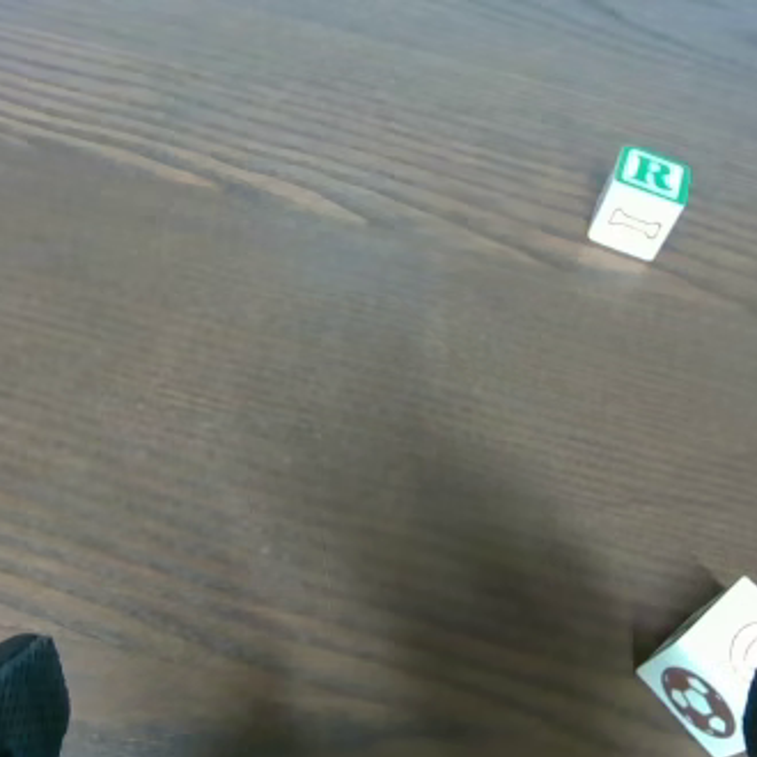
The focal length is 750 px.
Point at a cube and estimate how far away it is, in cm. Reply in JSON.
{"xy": [648, 186], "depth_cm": 29.1}
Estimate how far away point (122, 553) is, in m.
0.206
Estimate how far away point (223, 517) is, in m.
0.217
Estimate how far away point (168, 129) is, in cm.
31.1
